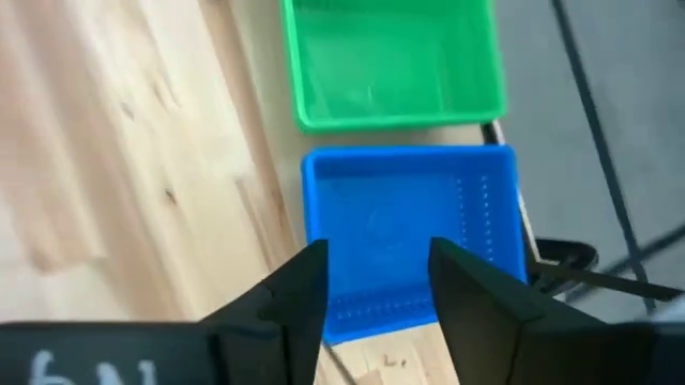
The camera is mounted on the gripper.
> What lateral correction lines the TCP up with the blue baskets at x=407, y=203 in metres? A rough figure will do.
right: 0.04
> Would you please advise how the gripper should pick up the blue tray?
Please grip one of its raised rims gently but firmly, and keep the tray level while lifting it.
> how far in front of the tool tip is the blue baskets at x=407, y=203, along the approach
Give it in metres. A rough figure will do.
0.18
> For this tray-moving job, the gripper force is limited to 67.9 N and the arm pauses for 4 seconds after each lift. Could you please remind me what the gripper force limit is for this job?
The gripper force limit is 67.9 N.
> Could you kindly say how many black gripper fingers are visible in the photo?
Two black gripper fingers are visible.
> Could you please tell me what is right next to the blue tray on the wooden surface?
A green plastic tray is right next to the blue tray.
